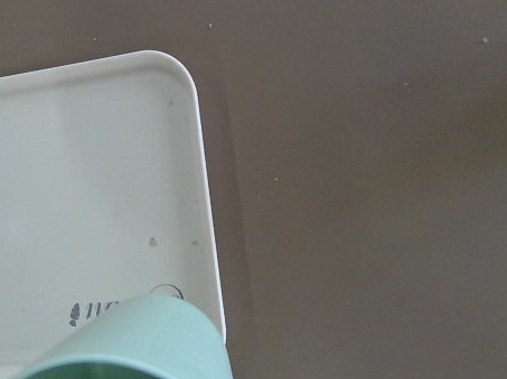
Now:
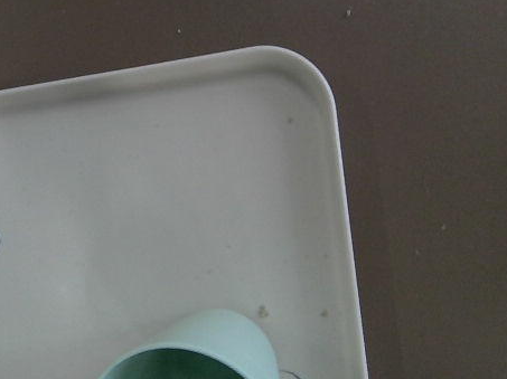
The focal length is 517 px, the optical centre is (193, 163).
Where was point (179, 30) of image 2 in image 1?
[94, 38]
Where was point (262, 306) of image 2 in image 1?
[152, 238]
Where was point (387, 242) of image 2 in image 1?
[237, 190]
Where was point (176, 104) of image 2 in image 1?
[92, 92]
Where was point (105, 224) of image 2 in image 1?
[43, 181]
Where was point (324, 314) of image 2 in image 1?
[194, 243]
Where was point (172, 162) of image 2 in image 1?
[90, 135]
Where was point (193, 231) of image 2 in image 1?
[104, 185]
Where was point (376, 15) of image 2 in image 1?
[229, 26]
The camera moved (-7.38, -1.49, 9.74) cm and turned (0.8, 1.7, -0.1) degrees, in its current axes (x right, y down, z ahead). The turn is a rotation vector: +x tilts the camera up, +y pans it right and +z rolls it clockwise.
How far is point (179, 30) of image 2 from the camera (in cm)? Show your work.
Match in image 1: (94, 38)
Lens distortion: small
With the camera's turn undone = (94, 38) rotated by (-0.8, -1.7, 0.1) degrees = (79, 45)
Disparity in x = 79 − 179 = -100 px
Pixels from centre = 79 − 193 = -114 px
Depth = (focal length × move right − pixels from centre × move ahead) / disparity = (517 × (-7.38) − (-114) × 9.74) / (-100) = (-3815.46 − (-1110.36)) / (-100) = -2705.1 / (-100) = 27.1 cm
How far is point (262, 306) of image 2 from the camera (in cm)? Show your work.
Match in image 1: (152, 238)
Lens distortion: small
With the camera's turn undone = (152, 238) rotated by (-0.8, -1.7, 0.1) degrees = (136, 246)
Disparity in x = 136 − 262 = -126 px
Pixels from centre = 136 − 193 = -57 px
Depth = (focal length × move right − pixels from centre × move ahead) / disparity = (517 × (-7.38) − (-57) × 9.74) / (-126) = (-3815.46 − (-555.18)) / (-126) = -3260.28 / (-126) = 25.9 cm
